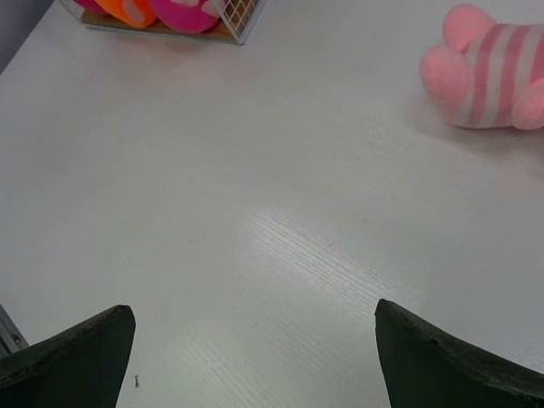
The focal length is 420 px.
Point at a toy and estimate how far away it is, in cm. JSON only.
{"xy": [193, 16], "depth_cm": 45.1}
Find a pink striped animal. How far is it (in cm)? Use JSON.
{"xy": [524, 77], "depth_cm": 28.3}
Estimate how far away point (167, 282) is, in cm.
42.8
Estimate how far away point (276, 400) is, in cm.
34.9
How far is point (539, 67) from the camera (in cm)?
27.9
